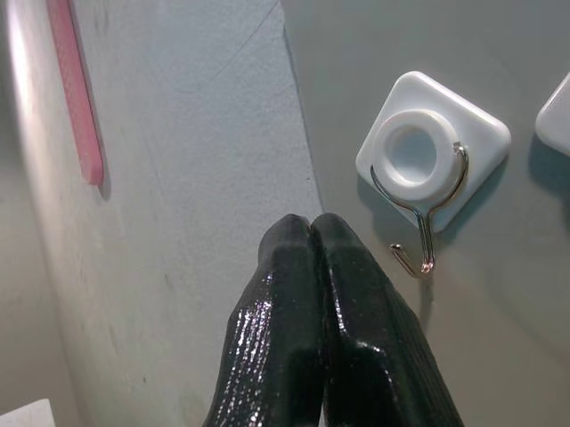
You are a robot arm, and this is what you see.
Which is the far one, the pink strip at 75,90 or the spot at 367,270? pink strip at 75,90
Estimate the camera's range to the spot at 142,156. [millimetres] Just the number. 338
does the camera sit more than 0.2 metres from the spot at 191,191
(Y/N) Y
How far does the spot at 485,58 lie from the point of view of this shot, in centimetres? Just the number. 9.8
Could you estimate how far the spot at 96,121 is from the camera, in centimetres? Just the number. 42.6
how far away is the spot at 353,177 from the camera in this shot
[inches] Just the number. 5.9
